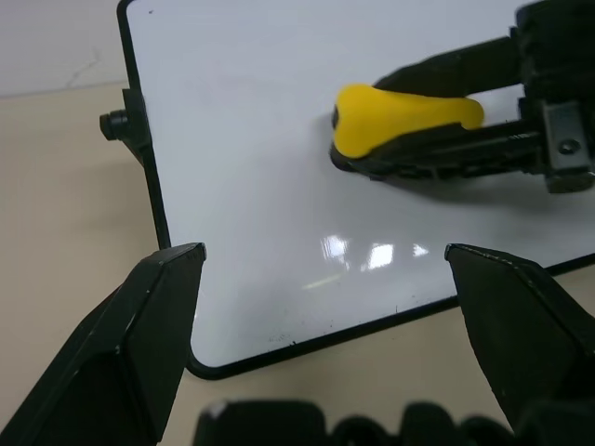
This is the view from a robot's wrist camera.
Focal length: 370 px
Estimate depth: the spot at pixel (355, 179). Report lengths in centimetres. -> 18.3
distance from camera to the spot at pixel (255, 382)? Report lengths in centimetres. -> 15.2
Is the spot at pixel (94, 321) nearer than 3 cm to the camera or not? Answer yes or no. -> no
